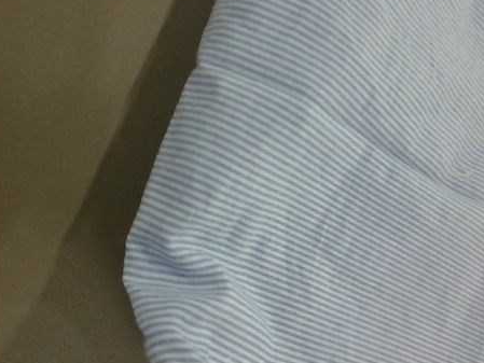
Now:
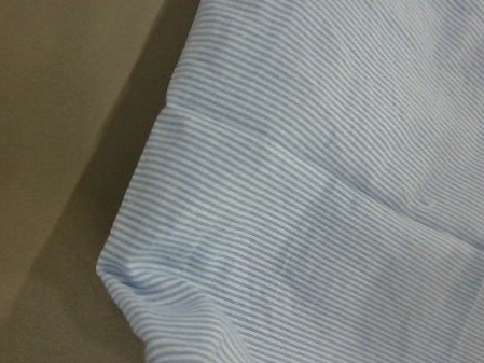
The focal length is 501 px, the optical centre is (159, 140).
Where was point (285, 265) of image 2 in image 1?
[322, 238]
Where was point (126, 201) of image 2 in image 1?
[157, 169]
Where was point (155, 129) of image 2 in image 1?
[187, 92]
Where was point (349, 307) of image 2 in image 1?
[387, 281]
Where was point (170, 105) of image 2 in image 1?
[203, 65]
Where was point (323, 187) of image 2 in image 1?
[361, 155]
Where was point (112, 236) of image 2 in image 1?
[145, 205]
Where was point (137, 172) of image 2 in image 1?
[167, 139]
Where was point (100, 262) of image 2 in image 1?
[135, 234]
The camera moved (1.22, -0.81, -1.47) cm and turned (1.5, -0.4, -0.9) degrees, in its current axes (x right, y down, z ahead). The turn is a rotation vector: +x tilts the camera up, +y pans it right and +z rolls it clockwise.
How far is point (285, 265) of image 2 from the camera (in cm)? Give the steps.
Match in image 1: (322, 238)
Lens distortion: small
With the camera's turn undone = (322, 238) rotated by (-1.5, 0.4, 0.9) degrees = (325, 255)
Shift in x = 325 − 285 = 40 px
Pixels from centre = 325 − 159 = 166 px
Depth = (focal length × move right − pixels from centre × move ahead) / shift = (501 × 1.22 − 166 × (-1.47)) / 40 = (611.22 − (-244.02)) / 40 = 855.24 / 40 = 21.4 cm
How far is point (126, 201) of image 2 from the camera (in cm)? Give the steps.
Match in image 1: (157, 169)
Lens distortion: small
With the camera's turn undone = (157, 169) rotated by (-1.5, 0.4, 0.9) degrees = (160, 182)
Shift in x = 160 − 126 = 34 px
Pixels from centre = 160 − 159 = 1 px
Depth = (focal length × move right − pixels from centre × move ahead) / shift = (501 × 1.22 − 1 × (-1.47)) / 34 = (611.22 − (-1.47)) / 34 = 612.69 / 34 = 18.0 cm
